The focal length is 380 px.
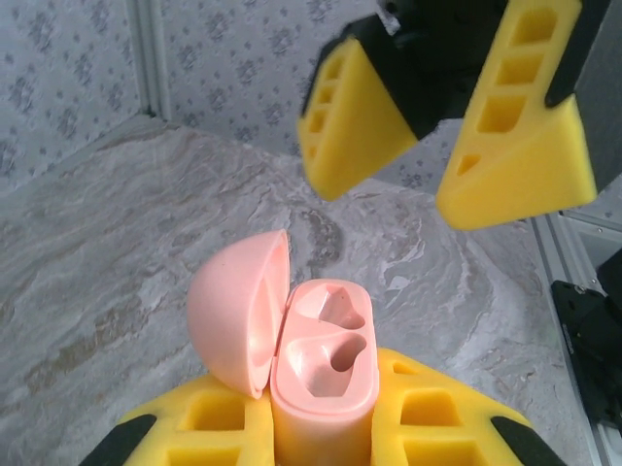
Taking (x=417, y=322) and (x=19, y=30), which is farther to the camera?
(x=19, y=30)

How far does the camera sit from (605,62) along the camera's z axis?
8.8 centimetres

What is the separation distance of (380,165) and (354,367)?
0.12 meters

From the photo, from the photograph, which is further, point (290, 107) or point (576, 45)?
point (290, 107)

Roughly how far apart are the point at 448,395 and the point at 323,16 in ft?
2.14

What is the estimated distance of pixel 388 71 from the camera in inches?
6.55

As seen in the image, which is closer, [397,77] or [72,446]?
[397,77]

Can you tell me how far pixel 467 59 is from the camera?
0.518 feet

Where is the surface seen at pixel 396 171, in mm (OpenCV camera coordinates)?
(154, -120, 735)

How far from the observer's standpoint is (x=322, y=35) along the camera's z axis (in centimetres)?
61.9

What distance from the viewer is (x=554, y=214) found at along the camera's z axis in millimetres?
676

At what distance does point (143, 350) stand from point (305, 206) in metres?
0.30

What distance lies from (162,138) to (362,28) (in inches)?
23.04

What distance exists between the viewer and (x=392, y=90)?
170mm

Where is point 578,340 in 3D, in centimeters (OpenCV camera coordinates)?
(31.3, 12.7, 45.0)

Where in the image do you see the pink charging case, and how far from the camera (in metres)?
[323,374], 0.077 metres

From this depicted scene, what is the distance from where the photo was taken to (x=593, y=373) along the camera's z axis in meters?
0.42

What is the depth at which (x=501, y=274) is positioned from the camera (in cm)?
53.5
